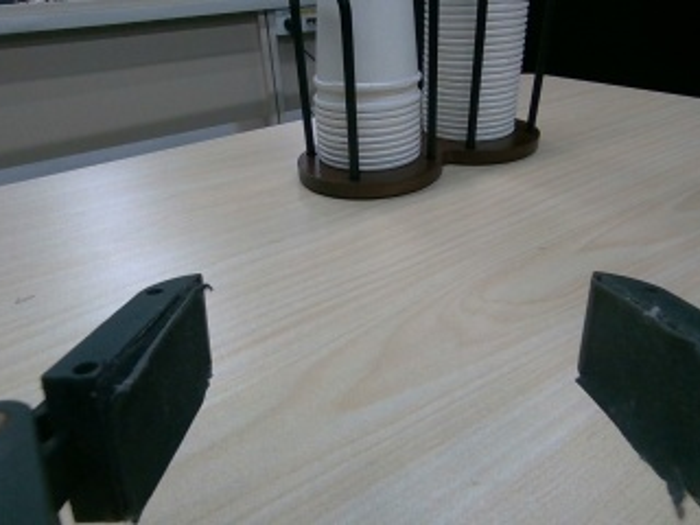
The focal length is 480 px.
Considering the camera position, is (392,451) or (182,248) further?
(182,248)

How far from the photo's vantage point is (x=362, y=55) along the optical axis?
0.952 ft

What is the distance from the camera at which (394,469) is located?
0.146 meters

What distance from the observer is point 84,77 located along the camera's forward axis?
144.1 cm

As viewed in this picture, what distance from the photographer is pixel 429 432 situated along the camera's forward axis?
6.19 inches

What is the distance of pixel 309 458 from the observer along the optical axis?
151mm

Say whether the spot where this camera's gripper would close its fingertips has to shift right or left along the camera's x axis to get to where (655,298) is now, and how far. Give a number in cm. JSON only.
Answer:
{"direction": "right", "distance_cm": 3.8}

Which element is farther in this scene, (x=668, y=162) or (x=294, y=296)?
(x=668, y=162)

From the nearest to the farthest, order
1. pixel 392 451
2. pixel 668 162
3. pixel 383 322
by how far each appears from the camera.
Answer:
pixel 392 451 → pixel 383 322 → pixel 668 162

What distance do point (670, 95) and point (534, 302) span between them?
449mm

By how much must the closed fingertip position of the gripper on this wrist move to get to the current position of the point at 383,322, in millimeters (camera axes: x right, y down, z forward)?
(3, 19, 94)

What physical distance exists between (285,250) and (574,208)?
0.583ft

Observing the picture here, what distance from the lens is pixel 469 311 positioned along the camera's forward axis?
210mm

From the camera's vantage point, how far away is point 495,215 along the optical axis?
0.942 feet

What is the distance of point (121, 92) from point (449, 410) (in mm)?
1647

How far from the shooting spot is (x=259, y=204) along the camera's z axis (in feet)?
1.045

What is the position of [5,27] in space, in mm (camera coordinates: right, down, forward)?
(-889, -607, 1233)

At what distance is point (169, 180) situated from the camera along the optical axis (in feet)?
1.192

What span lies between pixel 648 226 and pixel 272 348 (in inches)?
8.77

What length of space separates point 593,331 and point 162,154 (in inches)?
16.11

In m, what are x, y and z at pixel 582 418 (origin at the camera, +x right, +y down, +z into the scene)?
(0.079, 0.053, 0.158)

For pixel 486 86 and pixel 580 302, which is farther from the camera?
pixel 486 86

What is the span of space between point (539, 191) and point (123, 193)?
0.292 meters

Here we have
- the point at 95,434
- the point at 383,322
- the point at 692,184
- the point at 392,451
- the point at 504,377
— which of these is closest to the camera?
the point at 95,434

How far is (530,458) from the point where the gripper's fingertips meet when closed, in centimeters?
7.8

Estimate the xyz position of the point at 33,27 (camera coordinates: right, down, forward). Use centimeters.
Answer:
(-83.7, -62.3, 126.4)

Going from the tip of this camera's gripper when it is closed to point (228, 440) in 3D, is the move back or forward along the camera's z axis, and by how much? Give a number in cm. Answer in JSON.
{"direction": "forward", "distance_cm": 4.5}
